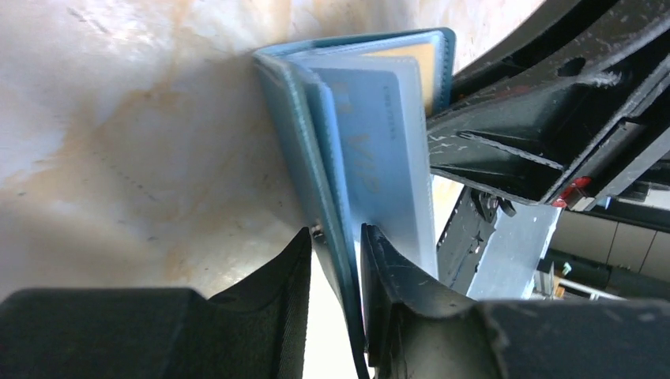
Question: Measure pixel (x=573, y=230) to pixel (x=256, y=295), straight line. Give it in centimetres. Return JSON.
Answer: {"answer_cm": 488.3}

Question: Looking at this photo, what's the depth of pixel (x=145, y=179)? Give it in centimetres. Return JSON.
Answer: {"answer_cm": 11.0}

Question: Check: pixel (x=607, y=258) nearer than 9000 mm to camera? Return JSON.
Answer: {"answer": true}

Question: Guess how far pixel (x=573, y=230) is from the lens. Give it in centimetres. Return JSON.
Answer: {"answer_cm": 404.8}

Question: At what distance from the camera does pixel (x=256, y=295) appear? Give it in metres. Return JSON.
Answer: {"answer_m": 0.077}

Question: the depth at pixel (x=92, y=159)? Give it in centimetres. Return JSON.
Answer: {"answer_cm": 9.8}

